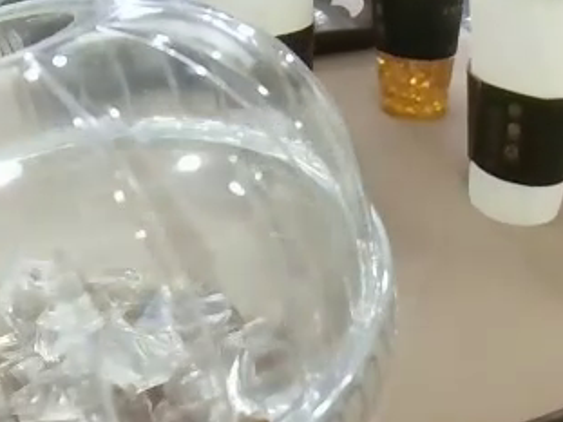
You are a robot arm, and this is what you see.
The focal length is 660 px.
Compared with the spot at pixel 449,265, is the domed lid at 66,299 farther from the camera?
no
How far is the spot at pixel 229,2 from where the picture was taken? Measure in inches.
about 16.5 inches
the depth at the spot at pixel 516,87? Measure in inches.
about 13.6 inches
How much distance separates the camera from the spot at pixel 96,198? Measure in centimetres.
about 8.1 centimetres
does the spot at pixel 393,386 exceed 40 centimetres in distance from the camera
no
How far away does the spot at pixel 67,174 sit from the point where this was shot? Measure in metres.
about 0.082 metres
